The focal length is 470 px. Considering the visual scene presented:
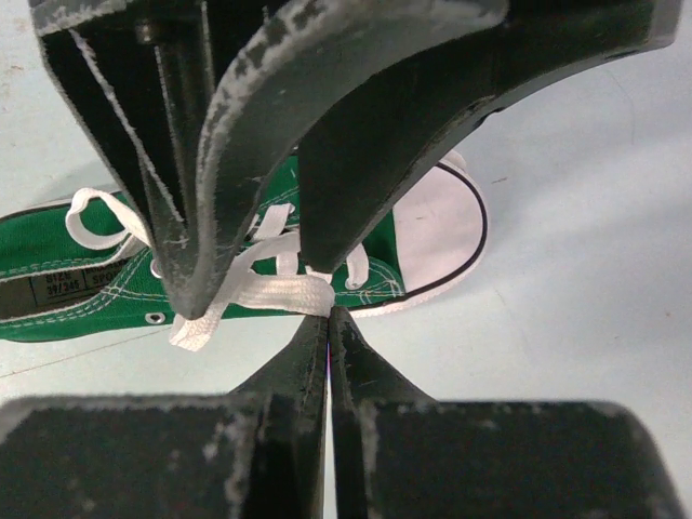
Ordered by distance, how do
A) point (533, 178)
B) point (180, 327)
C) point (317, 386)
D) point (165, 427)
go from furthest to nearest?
point (533, 178)
point (180, 327)
point (317, 386)
point (165, 427)

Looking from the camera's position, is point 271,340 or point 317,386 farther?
point 271,340

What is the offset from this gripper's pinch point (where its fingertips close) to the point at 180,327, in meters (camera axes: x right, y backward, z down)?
(-0.048, -0.001, 0.004)

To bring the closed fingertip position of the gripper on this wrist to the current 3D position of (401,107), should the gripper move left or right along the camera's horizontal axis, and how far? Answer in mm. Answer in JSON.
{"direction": "right", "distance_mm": 20}

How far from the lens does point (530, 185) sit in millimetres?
282

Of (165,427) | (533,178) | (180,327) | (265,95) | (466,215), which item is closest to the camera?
(165,427)

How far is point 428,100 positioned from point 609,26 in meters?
0.039

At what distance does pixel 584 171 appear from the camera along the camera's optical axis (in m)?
0.288

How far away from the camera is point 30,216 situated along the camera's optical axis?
0.203m

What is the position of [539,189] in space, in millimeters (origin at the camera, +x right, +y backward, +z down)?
(116, -283, -42)

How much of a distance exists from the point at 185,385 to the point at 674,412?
313 millimetres

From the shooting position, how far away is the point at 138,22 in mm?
83

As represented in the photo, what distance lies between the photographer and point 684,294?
306 millimetres

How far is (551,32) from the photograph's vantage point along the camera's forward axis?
3.73 inches

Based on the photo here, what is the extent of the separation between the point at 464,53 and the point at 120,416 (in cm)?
10.1

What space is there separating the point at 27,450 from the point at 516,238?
28.1cm

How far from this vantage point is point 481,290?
0.924 feet

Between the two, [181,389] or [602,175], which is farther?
[602,175]

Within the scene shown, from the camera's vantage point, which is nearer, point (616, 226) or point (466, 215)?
point (466, 215)

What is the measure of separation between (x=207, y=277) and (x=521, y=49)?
8.7 cm

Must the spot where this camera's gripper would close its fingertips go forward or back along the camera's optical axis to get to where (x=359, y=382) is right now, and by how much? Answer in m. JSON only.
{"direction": "back", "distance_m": 0.063}

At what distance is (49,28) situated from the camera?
0.302 feet

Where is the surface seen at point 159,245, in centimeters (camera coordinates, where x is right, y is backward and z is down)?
(-5.1, -12.5, -0.4)

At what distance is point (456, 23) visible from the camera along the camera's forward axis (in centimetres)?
5.0

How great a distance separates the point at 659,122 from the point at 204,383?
31.6 centimetres

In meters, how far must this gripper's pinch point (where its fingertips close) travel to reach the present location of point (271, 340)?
0.121

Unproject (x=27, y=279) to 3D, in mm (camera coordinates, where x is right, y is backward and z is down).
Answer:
(-130, -184, 8)
